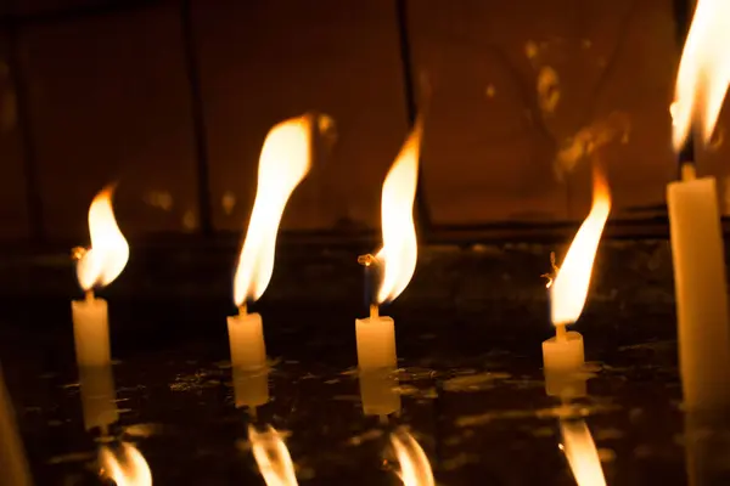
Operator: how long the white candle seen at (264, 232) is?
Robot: 0.065 meters
